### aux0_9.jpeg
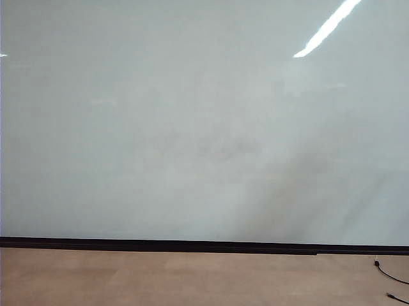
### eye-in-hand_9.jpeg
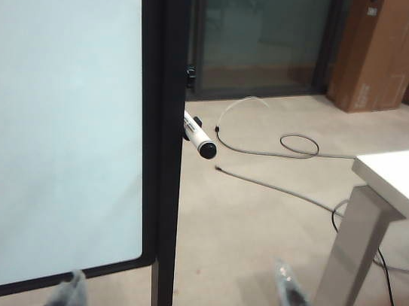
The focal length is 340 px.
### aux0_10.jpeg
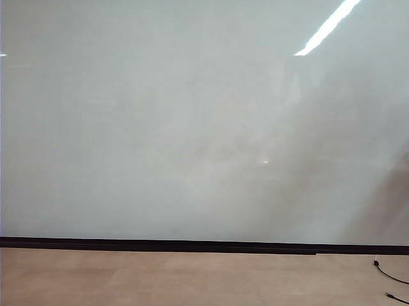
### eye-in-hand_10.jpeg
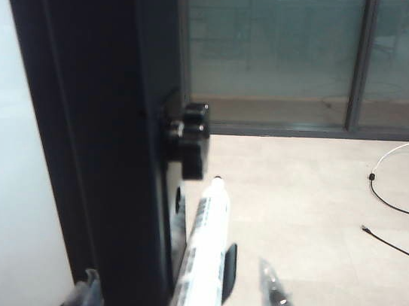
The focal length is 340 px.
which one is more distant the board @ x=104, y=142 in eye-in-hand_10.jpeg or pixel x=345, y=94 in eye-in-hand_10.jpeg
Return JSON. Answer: {"result": "pixel x=345, y=94 in eye-in-hand_10.jpeg"}
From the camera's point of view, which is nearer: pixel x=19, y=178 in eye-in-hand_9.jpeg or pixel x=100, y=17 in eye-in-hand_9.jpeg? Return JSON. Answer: {"result": "pixel x=100, y=17 in eye-in-hand_9.jpeg"}
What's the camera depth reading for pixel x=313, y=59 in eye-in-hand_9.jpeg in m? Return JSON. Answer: {"result_m": 2.668}
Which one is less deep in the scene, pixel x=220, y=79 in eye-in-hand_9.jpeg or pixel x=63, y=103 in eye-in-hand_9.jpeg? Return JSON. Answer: {"result": "pixel x=63, y=103 in eye-in-hand_9.jpeg"}
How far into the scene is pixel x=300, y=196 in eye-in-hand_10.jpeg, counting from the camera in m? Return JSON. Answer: {"result_m": 1.606}
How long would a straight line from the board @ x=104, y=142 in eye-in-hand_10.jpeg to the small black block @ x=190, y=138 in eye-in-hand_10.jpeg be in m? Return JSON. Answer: {"result_m": 0.022}
